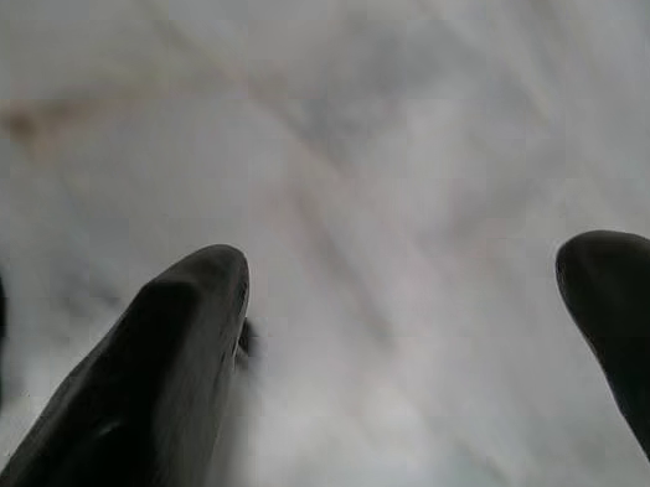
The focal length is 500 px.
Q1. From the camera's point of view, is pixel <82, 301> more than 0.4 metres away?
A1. Yes.

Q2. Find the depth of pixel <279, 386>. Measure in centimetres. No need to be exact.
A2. Looks like 65 centimetres.

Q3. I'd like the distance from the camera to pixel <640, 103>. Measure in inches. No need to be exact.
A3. Estimated at 31 inches.

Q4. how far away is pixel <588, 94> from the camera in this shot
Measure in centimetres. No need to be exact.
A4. About 77 centimetres.

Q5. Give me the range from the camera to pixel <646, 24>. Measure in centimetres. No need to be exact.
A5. Roughly 78 centimetres.

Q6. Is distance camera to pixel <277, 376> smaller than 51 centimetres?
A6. No.

